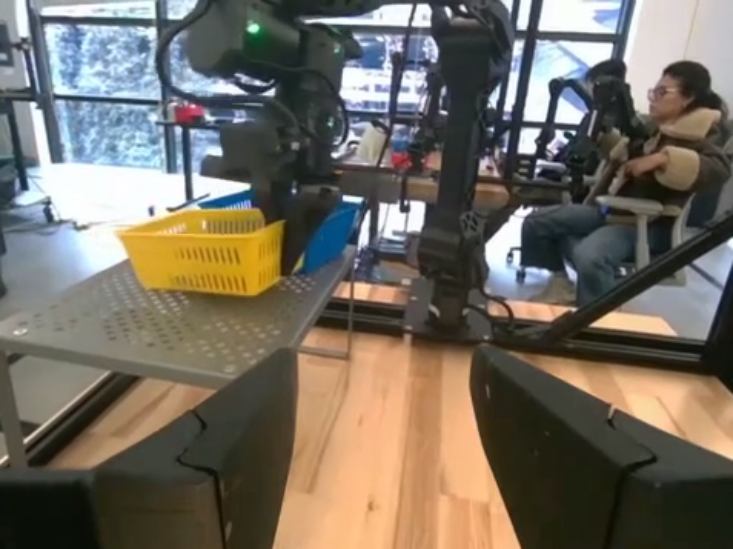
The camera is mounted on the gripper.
Q: fingertips to the blue bin located at (331,239) under 1m? Write 1 for yes and 0 for no.
A: 1
Q: how far ahead along the gripper direction is the yellow bin located at (200,251)
A: About 0.305m.
Q: Give the horizontal offset in the image from the fingertips to the yellow bin located at (200,251).
A: 0.133m to the left.
